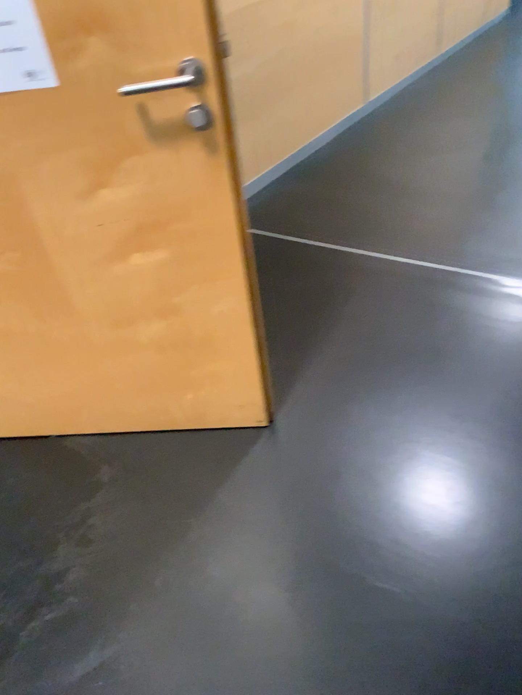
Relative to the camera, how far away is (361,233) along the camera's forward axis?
2.63 m

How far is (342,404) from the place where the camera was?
71.5 inches

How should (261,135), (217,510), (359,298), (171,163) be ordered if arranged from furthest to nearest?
(261,135) > (359,298) > (217,510) > (171,163)

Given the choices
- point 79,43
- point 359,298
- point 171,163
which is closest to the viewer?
point 79,43

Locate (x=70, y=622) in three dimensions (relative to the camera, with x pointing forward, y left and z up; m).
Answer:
(1.38, 0.45, -0.67)

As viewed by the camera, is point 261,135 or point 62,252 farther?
point 261,135

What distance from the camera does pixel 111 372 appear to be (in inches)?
65.4

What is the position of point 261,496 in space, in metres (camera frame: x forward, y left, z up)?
(1.59, 0.00, -0.43)

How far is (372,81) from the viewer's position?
4176 mm

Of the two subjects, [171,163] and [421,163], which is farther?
[421,163]

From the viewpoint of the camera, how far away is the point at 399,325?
208 cm

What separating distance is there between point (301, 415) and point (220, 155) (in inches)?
34.6

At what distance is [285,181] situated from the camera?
317cm

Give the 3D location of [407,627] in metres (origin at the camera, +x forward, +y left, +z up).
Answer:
(1.28, -0.33, -0.64)

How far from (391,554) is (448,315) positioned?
0.99m

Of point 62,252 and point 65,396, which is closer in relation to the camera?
point 62,252

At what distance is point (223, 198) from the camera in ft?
4.25

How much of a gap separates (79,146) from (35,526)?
1.03 meters

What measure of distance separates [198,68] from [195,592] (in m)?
1.17

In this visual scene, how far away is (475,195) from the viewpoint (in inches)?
114

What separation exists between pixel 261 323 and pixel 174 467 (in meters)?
0.68

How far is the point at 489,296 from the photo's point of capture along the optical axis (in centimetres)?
217

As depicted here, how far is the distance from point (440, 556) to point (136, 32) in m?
1.33
